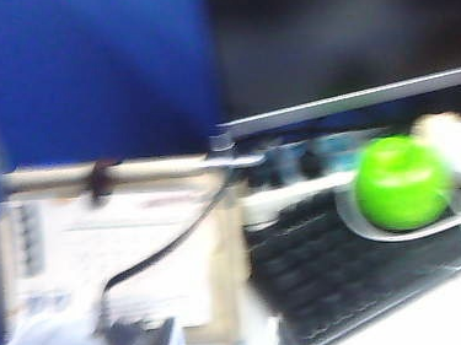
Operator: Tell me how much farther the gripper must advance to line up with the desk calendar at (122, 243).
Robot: 10.8 inches
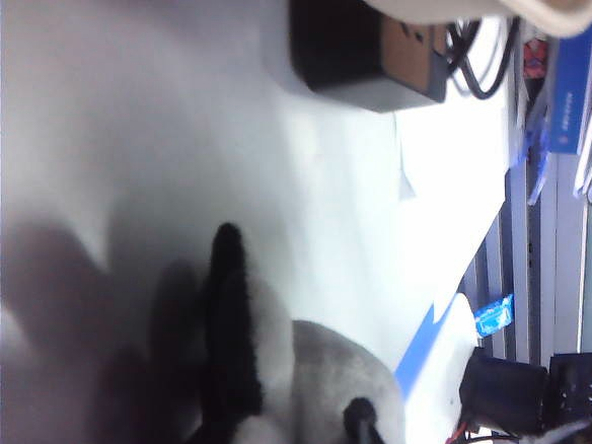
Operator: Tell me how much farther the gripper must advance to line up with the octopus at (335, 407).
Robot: 0.5 inches
